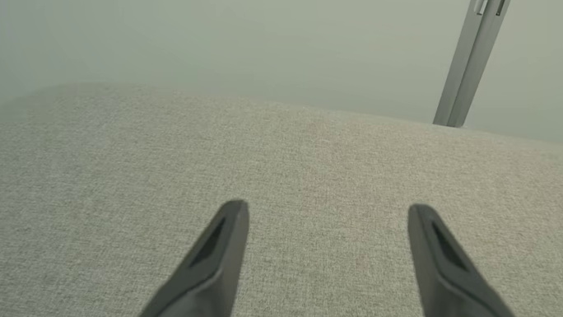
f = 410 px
### Can you tell how far the point at 380,119 is from the camera?
A: 46.9 centimetres B: 359.7 centimetres C: 182.4 centimetres D: 92.5 centimetres
A

### Estimate the distance from the camera to the point at 374,236.
A: 27.4 centimetres B: 48.2 centimetres
A

### How far is the point at 495,41 to the point at 296,189?
A: 28.8 centimetres B: 15.1 centimetres C: 54.7 centimetres
C

### Find which of the point at 519,168 and the point at 495,41 lies farther from the camera.
A: the point at 495,41 B: the point at 519,168
A

